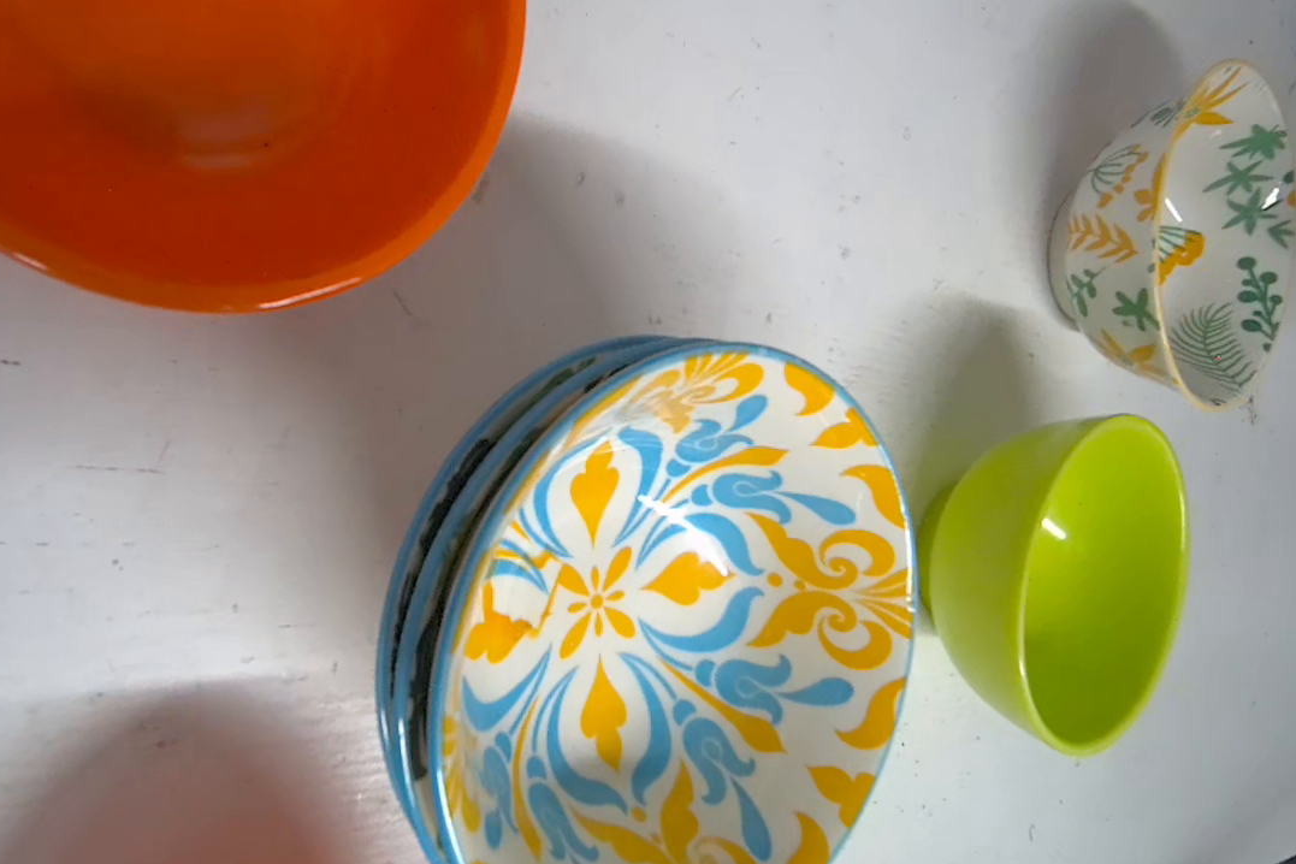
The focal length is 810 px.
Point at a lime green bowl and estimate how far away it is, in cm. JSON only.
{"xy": [1015, 548], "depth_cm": 25.5}
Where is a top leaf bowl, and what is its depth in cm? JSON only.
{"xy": [678, 633], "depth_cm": 20.9}
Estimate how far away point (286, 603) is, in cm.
19.4
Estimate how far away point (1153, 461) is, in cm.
29.2
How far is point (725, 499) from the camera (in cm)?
20.2
